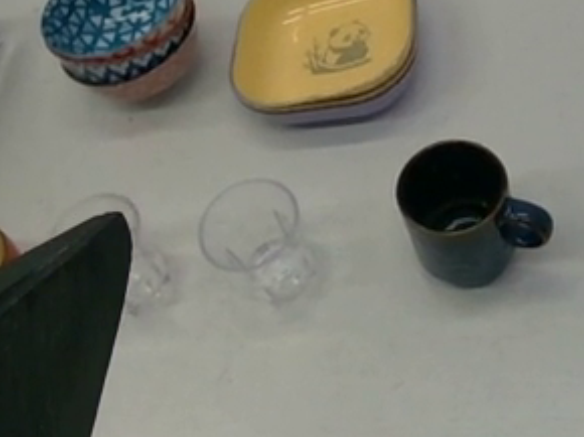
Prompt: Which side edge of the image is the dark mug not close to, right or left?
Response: left

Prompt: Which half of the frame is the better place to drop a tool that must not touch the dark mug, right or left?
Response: left

